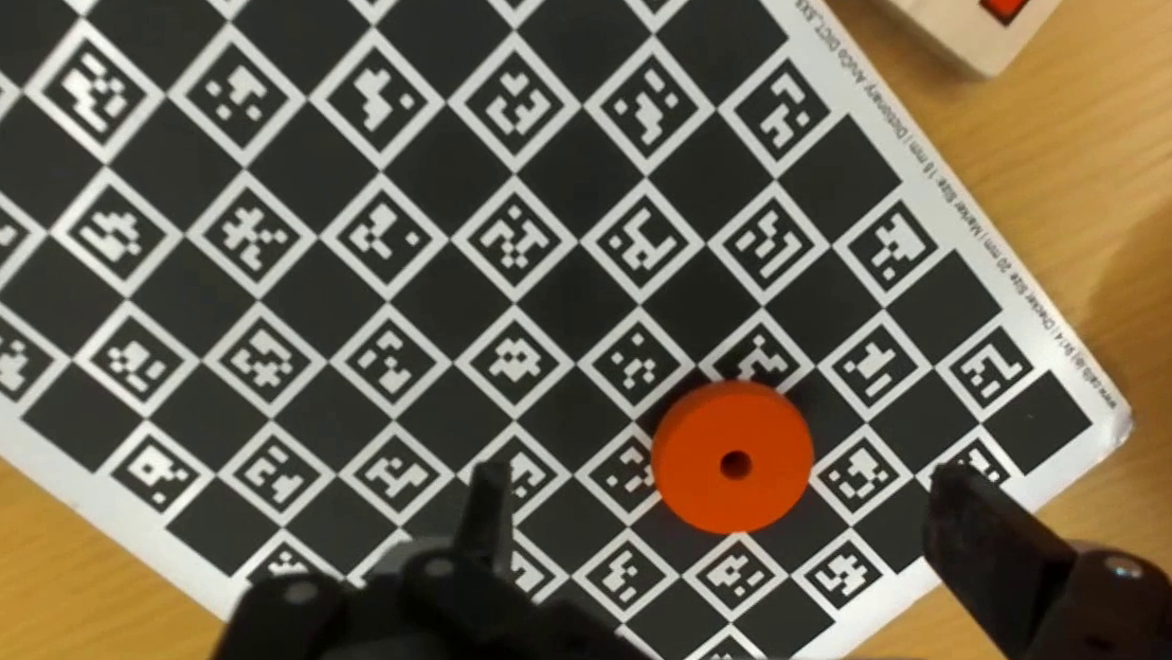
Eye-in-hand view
breadth of the pierced orange disc (inches) = 1.5
the pierced orange disc camera distance (inches) = 6.9
the pierced orange disc at (714, 433)–the ArUco checkerboard at (573, 397) distance (inches) = 1.3
